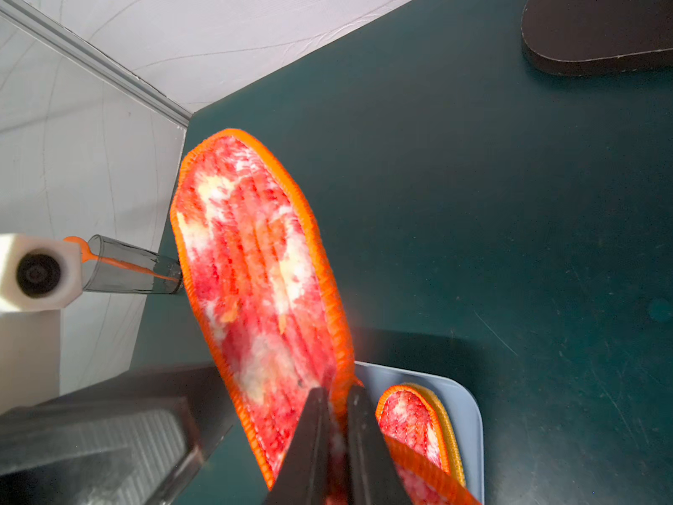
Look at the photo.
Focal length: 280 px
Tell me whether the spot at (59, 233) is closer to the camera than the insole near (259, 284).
Nope.
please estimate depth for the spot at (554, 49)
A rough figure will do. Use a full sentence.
The camera's distance to the spot at (554, 49) comes out to 27 centimetres.
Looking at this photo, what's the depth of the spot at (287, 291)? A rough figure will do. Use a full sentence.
The distance between the lens and the spot at (287, 291) is 12 centimetres.
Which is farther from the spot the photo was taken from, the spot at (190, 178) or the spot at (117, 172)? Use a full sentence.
Measured from the camera, the farther of the spot at (190, 178) and the spot at (117, 172) is the spot at (117, 172).
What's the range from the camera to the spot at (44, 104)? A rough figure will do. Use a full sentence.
The range from the camera to the spot at (44, 104) is 49 centimetres.
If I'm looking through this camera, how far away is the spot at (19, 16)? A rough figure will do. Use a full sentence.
By my estimate, the spot at (19, 16) is 45 centimetres from the camera.
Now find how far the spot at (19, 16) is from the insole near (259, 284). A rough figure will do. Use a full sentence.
As the crow flies, the insole near (259, 284) to the spot at (19, 16) is 70 centimetres.
